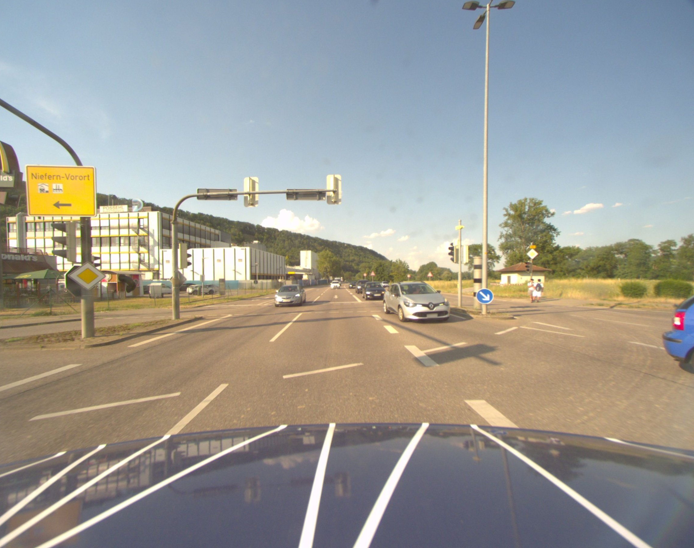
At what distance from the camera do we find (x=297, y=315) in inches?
547

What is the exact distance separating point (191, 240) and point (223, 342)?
76.1 m

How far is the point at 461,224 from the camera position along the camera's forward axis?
44.9 ft

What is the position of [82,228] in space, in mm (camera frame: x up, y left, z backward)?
(10887, 63024, -62468)

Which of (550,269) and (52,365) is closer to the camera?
(52,365)

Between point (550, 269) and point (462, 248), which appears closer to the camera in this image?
point (462, 248)

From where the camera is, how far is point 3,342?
8.60 metres

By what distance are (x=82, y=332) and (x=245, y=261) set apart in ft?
167

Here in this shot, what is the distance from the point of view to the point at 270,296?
1209 inches

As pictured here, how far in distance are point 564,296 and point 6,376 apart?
104 ft

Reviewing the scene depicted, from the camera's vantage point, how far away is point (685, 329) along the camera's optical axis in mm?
4119

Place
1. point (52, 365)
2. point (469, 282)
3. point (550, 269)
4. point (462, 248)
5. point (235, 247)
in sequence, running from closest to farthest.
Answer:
point (52, 365)
point (462, 248)
point (550, 269)
point (235, 247)
point (469, 282)

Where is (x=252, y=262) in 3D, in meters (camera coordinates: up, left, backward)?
(2.57, 21.25, -60.44)

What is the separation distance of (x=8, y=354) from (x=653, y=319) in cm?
1359

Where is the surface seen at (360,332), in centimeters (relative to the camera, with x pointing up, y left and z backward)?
(-191, -38, -880)

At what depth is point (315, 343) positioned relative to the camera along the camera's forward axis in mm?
7365

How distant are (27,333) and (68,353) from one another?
6.95m

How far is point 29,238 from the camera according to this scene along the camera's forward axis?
63.5m

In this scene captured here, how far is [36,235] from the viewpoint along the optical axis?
63474 mm

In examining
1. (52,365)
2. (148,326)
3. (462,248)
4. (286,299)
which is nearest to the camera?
(52,365)

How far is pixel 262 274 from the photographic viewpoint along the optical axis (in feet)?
215

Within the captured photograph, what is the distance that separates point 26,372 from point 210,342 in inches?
144

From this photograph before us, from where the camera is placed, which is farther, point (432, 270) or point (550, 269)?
point (550, 269)
